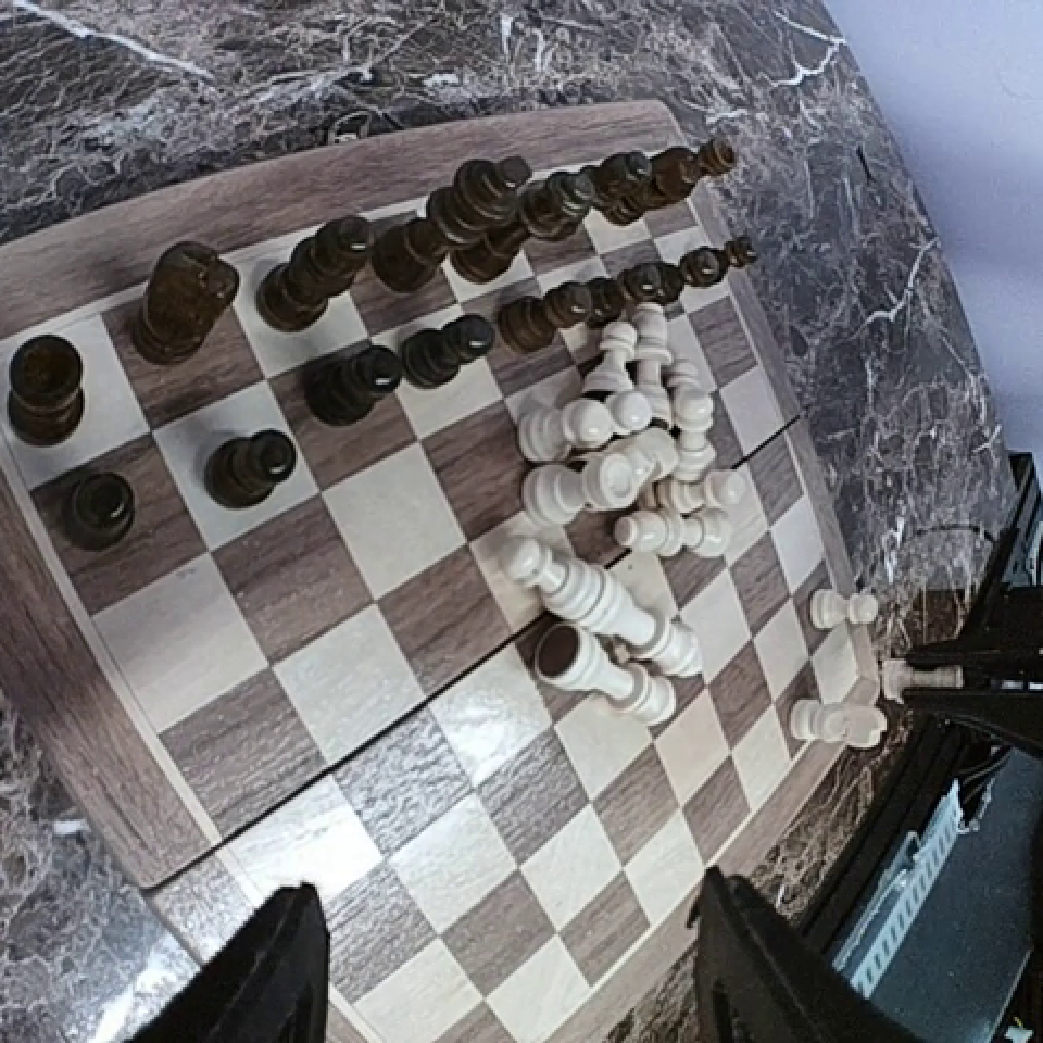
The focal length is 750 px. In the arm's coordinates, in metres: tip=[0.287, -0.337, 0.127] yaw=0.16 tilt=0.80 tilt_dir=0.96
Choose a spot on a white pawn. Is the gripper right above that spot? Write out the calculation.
White pawn: at (665, 533)
Where the gripper would land: (294, 795)
Error right in the image: about 0.111 m
Error up in the image: about 0.066 m
Image right, in the arm's axes = (cos(yaw), sin(yaw)) = (cos(0.16), sin(0.16)) = (0.987, 0.159)
Image up, in the arm's axes = (-sin(yaw), cos(yaw)) = (-0.159, 0.987)
Move = error right * image right + error up * image up = 0.111 * (0.987, 0.159) + 0.066 * (-0.159, 0.987) = (0.099, 0.083) m
Target = tip + move = (0.287, -0.337) + (0.099, 0.083) = (0.386, -0.254) m
Length of the move = sqrt(0.099^2 + 0.083^2) = 0.129 m
Lined up (within 0.02 m)? 0.129 >= 0.02, so no
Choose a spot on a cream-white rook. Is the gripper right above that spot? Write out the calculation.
Cream-white rook: at (568, 661)
Where the gripper would land: (294, 795)
Error right in the image: about 0.070 m
Error up in the image: about 0.030 m
Image right, in the arm's axes = (cos(yaw), sin(yaw)) = (cos(0.16), sin(0.16)) = (0.987, 0.159)
Image up, in the arm's axes = (-sin(yaw), cos(yaw)) = (-0.159, 0.987)
Move = error right * image right + error up * image up = 0.070 * (0.987, 0.159) + 0.030 * (-0.159, 0.987) = (0.064, 0.041) m
Target = tip + move = (0.287, -0.337) + (0.064, 0.041) = (0.351, -0.296) m
Length of the move = sqrt(0.064^2 + 0.041^2) = 0.076 m
Lined up (within 0.02 m)? 0.076 >= 0.02, so no
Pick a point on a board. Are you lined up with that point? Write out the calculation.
Board: at (283, 689)
Where the gripper would land: (294, 795)
Error right in the image: about -0.002 m
Error up in the image: about 0.026 m
Image right, in the arm's axes = (cos(yaw), sin(yaw)) = (cos(0.16), sin(0.16)) = (0.987, 0.159)
Image up, in the arm's axes = (-sin(yaw), cos(yaw)) = (-0.159, 0.987)
Move = error right * image right + error up * image up = -0.002 * (0.987, 0.159) + 0.026 * (-0.159, 0.987) = (-0.006, 0.025) m
Target = tip + move = (0.287, -0.337) + (-0.006, 0.025) = (0.281, -0.312) m
Length of the move = sqrt((-0.006)^2 + 0.025^2) = 0.026 m
Lined up (within 0.02 m)? 0.026 >= 0.02, so no
